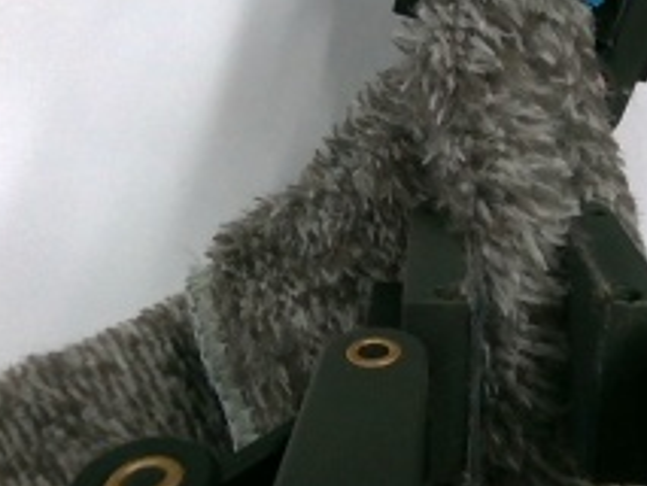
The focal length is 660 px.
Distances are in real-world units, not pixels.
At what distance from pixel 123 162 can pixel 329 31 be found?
0.069m

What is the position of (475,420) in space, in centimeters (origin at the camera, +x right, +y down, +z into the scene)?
(2.0, 2.3, 8.4)

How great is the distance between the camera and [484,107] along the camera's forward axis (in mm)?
86

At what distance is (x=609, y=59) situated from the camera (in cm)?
12.3

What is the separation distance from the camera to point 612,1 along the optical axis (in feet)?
0.405

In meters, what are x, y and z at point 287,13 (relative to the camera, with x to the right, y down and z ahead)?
(-0.010, -0.068, 0.197)

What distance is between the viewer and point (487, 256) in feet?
0.273

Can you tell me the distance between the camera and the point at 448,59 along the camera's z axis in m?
0.090

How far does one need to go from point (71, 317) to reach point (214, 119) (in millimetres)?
60

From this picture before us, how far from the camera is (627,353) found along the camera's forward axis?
0.230 ft

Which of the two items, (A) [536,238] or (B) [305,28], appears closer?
(A) [536,238]

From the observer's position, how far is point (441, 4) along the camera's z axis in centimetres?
9.3

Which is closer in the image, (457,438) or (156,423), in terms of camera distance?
(457,438)

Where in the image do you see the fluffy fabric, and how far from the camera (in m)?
(490,95), 0.086 m

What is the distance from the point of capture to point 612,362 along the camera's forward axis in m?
0.071

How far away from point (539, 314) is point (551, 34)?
3.9 centimetres

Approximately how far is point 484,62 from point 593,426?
0.162ft

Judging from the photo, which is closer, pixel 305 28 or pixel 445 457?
pixel 445 457
